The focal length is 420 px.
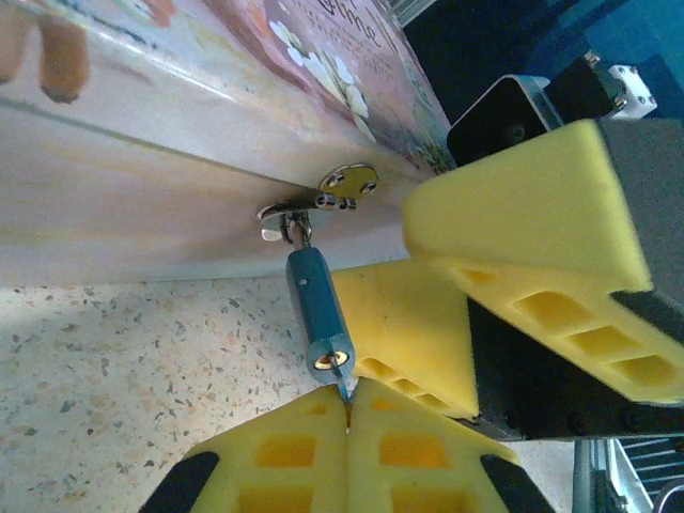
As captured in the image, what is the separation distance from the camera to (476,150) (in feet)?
0.57

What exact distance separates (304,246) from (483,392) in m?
0.07

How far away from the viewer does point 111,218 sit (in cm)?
8.9

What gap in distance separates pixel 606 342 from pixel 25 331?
0.13m

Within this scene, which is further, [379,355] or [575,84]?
[575,84]

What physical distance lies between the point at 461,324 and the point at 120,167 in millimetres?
108

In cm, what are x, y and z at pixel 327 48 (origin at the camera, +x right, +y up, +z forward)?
(-0.4, 5.6, 11.2)

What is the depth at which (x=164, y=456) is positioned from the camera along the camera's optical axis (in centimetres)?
11.7

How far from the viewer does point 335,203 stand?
11.6 cm

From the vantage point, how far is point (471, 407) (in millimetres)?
126

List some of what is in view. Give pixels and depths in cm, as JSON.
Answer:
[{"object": "key", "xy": [342, 383], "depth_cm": 8.9}, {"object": "small blue padlock", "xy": [317, 310], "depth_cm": 9.2}, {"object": "pink tin", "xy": [193, 160], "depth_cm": 7.9}]

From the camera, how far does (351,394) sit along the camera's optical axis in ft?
0.28

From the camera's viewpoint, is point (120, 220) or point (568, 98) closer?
point (120, 220)

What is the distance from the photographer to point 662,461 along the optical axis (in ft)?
2.03

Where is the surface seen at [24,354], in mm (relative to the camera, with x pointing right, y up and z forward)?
(-79, -24, 102)

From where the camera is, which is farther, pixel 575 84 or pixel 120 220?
pixel 575 84

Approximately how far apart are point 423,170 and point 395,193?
0.01 metres

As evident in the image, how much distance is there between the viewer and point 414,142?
0.14m
